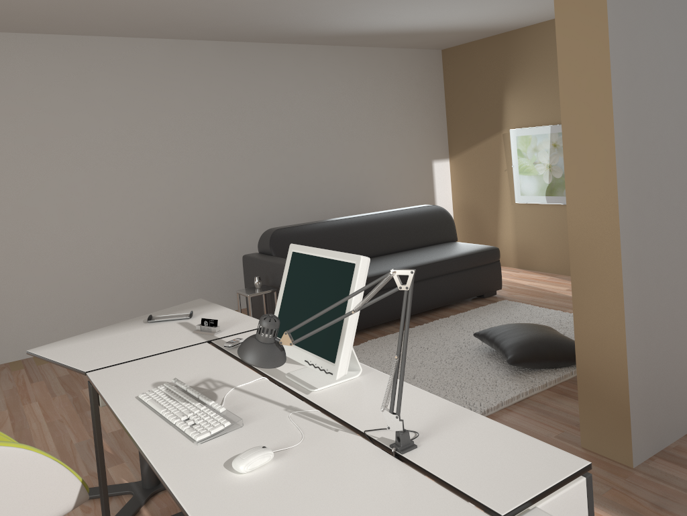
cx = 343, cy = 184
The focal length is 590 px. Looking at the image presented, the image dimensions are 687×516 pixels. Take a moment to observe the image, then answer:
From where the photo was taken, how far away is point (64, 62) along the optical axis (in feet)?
16.3

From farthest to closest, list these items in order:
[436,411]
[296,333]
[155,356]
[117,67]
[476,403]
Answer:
[117,67] > [476,403] > [155,356] > [296,333] > [436,411]

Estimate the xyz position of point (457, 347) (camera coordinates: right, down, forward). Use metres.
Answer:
(0.80, 1.13, 4.14)

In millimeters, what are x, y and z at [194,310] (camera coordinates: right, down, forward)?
(-778, 655, 3078)

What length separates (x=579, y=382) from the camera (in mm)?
2718

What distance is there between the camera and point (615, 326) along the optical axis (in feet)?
8.34

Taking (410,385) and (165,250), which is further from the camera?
(165,250)

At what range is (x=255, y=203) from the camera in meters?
5.92

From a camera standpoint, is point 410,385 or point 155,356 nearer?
point 410,385

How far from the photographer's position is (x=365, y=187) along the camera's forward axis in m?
6.68

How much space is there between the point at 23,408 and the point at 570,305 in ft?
13.8

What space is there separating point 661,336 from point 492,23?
3995 millimetres

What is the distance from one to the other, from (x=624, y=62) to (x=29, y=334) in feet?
15.5

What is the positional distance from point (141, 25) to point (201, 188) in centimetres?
158

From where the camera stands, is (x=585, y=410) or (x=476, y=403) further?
(x=476, y=403)

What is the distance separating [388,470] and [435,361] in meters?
2.60

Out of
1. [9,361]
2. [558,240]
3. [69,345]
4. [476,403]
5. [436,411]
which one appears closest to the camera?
[436,411]

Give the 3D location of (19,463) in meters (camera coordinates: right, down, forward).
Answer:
(-0.92, 0.79, 1.68)

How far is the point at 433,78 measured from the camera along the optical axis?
724 centimetres

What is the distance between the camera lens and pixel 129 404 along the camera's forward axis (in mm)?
1907

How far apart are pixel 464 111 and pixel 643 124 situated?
4555 millimetres

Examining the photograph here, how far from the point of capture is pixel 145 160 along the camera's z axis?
17.5ft

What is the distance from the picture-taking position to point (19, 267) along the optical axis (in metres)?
4.77
